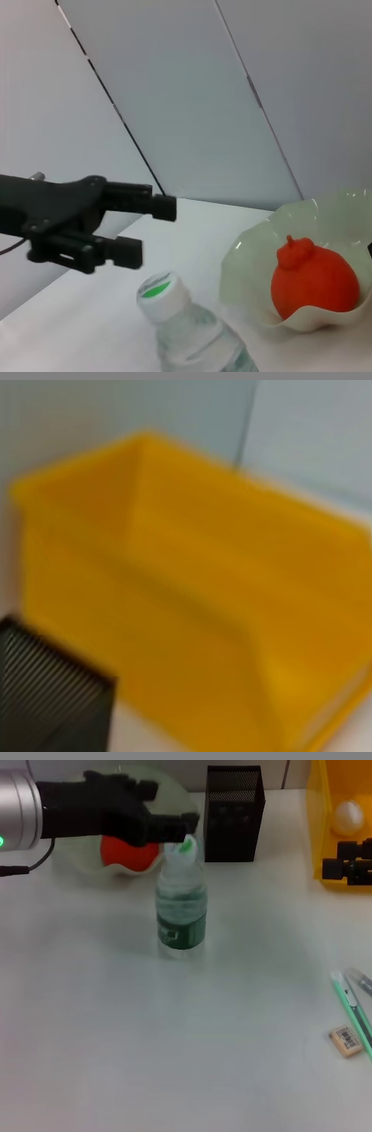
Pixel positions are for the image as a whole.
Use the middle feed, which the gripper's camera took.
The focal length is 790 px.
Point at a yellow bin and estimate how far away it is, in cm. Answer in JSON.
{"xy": [204, 605], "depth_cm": 42.1}
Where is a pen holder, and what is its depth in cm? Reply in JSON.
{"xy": [10, 708], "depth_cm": 40.6}
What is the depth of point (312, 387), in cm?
76.2
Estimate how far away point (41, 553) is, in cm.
50.3
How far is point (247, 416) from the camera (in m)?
0.812
